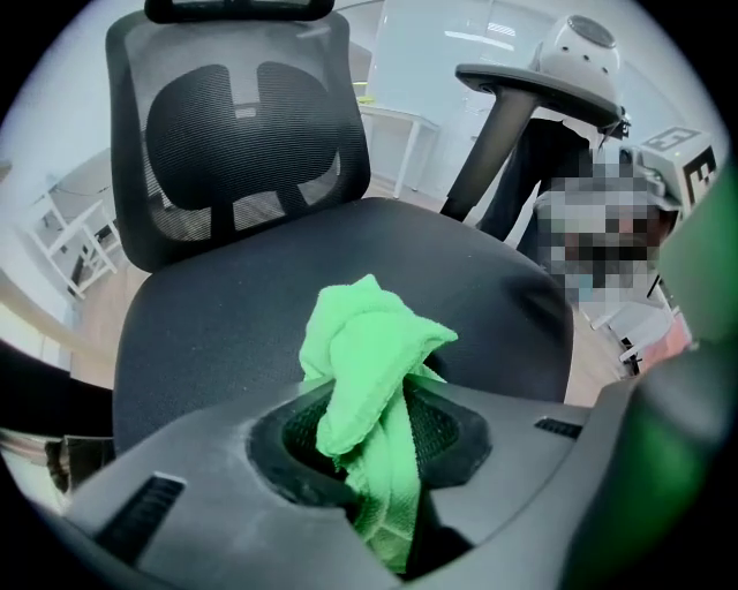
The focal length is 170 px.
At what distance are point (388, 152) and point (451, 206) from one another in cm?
224.1

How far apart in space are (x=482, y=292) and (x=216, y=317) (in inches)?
10.34

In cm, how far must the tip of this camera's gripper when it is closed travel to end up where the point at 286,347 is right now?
6.9

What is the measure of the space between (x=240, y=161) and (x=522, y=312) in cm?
44.0

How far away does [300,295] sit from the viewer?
0.501 ft

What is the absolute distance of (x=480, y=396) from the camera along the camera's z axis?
6.1cm

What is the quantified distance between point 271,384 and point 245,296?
0.291ft

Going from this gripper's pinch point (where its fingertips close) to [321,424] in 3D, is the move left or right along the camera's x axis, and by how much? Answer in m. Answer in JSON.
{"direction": "left", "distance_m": 0.032}

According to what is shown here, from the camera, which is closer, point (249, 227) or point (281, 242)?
point (281, 242)

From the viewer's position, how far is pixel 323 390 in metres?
0.08

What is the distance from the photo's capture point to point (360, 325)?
104 millimetres

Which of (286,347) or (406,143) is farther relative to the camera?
(406,143)

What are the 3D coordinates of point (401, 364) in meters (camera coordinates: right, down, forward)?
(0.019, 0.043, 0.092)

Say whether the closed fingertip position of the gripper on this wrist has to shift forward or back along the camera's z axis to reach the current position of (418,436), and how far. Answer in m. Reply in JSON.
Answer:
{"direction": "back", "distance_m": 0.028}

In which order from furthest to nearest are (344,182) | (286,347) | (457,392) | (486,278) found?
(344,182) → (486,278) → (286,347) → (457,392)

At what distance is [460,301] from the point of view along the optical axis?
0.16m

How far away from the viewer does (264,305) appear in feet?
0.46

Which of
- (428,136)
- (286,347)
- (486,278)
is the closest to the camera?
(286,347)

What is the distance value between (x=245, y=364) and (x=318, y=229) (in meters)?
0.20

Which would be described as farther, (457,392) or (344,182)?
(344,182)

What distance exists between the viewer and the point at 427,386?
83 mm

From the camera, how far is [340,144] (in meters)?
0.28

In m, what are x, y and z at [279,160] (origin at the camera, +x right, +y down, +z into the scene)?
(-0.154, -0.226, 0.245)

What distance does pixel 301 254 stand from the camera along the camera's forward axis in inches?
7.67

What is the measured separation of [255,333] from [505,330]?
221 millimetres

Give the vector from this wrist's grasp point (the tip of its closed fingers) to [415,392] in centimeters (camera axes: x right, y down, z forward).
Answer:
(1.8, 0.3, -2.5)

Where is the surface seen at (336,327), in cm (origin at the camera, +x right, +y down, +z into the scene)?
(-2.0, 2.5, 10.7)
